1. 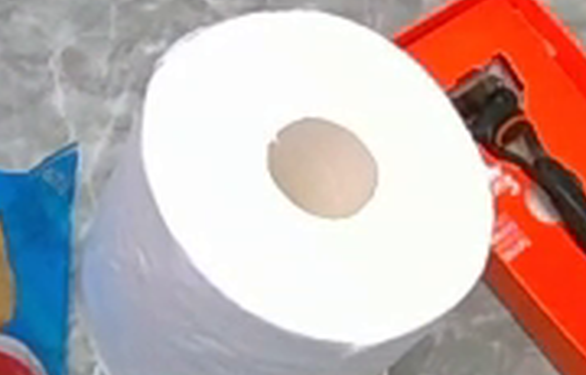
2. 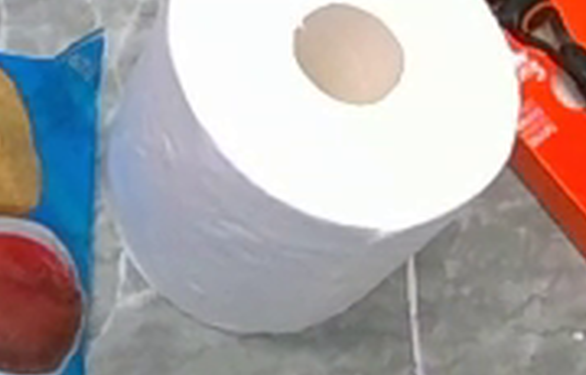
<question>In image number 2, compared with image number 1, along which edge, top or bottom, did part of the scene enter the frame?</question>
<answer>Bottom</answer>
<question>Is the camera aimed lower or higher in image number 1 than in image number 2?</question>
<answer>Higher</answer>
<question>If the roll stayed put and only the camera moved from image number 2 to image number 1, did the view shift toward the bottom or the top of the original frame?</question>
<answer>The top</answer>
